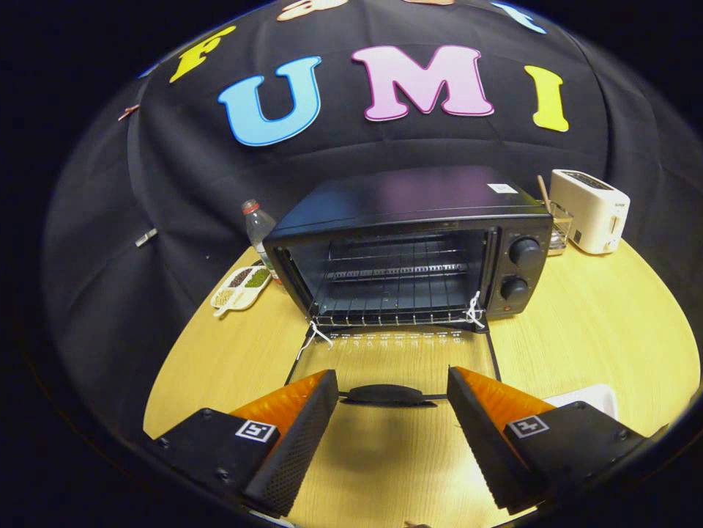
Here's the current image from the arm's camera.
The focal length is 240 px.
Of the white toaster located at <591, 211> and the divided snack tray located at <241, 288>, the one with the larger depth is the divided snack tray.
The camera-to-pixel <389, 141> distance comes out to 56.7cm.
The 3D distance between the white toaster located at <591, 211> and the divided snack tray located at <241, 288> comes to 84.3cm.
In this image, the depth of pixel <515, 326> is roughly 28.0cm.
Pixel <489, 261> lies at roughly 22.4cm from the camera.
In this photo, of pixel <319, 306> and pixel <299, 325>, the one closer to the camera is pixel <319, 306>.
